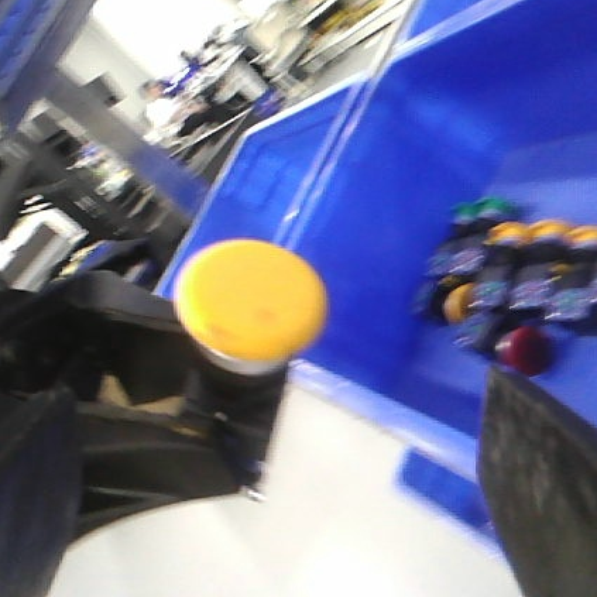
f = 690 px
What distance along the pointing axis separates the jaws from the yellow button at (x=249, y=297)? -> 62 mm more.
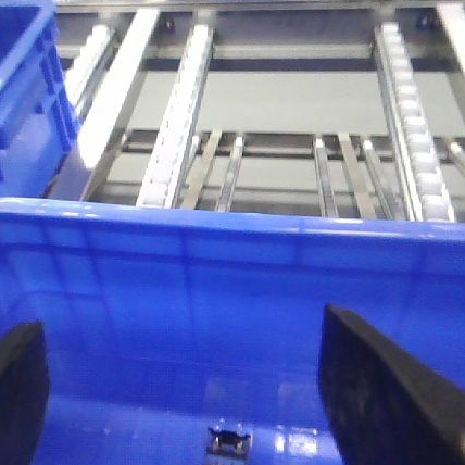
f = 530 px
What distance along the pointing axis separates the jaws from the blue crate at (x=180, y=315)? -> 240 mm more.
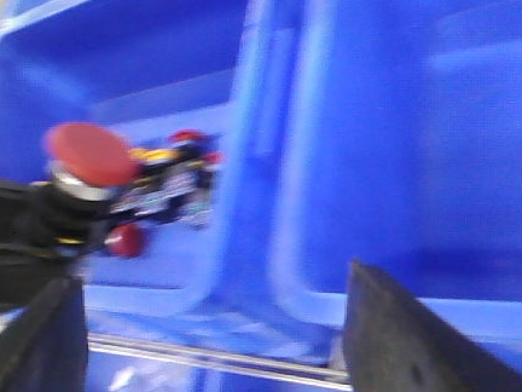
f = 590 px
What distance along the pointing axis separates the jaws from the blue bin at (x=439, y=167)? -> 329 mm more.
